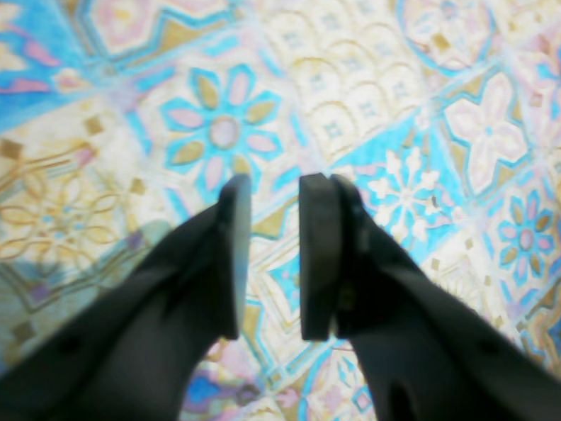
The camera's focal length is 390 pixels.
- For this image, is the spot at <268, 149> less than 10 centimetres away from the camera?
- Nope
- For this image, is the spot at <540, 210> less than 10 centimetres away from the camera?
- Nope
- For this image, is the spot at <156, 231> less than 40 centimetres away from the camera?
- Yep
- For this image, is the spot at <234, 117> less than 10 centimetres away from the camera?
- Nope
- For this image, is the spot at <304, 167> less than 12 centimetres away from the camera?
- Nope
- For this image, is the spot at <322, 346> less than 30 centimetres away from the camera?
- Yep
